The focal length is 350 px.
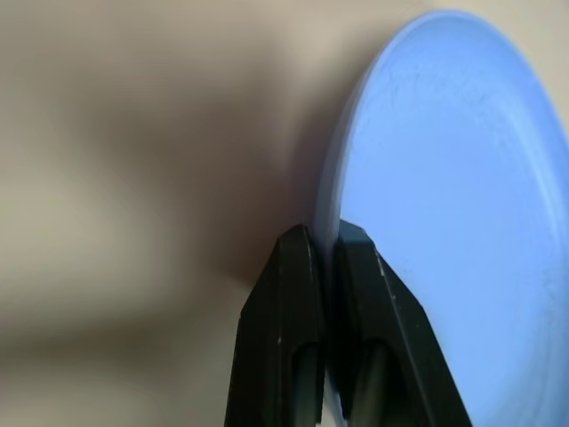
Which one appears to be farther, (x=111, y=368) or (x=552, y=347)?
(x=552, y=347)

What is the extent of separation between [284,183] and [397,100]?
0.180 feet

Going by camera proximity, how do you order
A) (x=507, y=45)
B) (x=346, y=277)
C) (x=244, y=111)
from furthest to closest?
(x=507, y=45), (x=244, y=111), (x=346, y=277)

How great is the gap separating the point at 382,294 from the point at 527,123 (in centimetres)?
17.4

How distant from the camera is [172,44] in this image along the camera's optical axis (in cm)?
9.6

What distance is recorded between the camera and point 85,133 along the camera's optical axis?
83 mm

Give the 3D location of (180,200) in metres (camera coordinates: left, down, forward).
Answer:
(0.027, -0.004, 0.093)

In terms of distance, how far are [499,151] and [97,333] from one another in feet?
0.622

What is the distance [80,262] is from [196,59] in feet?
0.206

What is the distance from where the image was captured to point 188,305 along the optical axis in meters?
0.089

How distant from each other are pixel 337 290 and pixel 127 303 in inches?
1.94

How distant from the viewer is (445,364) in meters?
0.060

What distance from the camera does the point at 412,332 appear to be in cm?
6.3

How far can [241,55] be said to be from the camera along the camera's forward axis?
107 millimetres

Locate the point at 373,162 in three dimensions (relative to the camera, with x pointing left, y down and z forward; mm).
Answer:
(-31, -18, 118)

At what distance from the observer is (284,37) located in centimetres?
11.7

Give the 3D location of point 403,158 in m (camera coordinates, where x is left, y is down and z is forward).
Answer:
(-0.045, -0.021, 0.129)

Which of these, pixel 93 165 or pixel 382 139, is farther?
pixel 382 139

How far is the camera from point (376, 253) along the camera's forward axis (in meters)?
0.074

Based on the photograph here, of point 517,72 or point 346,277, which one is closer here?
point 346,277

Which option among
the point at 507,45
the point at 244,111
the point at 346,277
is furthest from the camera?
the point at 507,45

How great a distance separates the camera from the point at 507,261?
0.173m
